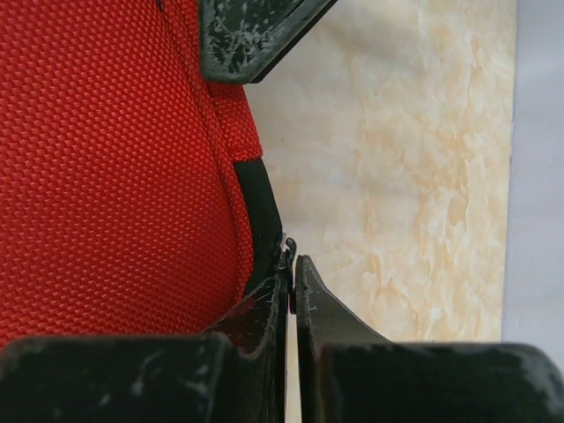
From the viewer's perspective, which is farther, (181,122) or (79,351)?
(181,122)

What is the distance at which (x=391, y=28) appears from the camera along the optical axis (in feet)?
0.88

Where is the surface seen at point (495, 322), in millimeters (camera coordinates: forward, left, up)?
(339, -198, -102)

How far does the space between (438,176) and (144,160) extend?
253 millimetres

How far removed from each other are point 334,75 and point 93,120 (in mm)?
180

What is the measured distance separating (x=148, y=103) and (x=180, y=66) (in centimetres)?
1.3

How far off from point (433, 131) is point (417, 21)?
0.08 metres

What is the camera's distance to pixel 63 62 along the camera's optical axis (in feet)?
0.29

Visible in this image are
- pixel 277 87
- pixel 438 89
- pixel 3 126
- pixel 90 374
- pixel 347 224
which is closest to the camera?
pixel 90 374

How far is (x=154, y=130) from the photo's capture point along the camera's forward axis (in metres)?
0.10

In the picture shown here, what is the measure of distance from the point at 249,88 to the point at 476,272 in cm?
24.9

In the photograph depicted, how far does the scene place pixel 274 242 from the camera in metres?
0.11

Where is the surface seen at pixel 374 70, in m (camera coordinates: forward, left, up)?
(0.259, -0.064, 0.097)

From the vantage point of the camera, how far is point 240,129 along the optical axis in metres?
0.11

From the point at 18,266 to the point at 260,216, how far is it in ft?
0.19

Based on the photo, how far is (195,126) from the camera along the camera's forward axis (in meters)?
0.10

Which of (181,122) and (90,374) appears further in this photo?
(181,122)

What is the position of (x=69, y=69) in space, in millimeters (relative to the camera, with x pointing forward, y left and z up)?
(90, 49, 33)

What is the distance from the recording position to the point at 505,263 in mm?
349

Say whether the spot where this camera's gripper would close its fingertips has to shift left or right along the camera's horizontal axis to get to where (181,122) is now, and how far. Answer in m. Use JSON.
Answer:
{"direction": "left", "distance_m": 0.031}

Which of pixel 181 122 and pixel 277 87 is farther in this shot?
pixel 277 87

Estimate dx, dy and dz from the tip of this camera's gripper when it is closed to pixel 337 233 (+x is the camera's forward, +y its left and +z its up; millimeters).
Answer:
(94, -31, 7)

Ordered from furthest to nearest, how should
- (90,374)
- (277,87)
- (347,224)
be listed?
1. (347,224)
2. (277,87)
3. (90,374)

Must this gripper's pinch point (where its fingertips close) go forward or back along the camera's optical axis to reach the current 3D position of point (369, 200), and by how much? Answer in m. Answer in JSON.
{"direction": "forward", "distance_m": 0.108}

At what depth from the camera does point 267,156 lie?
0.709ft

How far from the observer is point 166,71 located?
0.10 meters

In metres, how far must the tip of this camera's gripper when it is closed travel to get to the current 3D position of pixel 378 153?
0.14
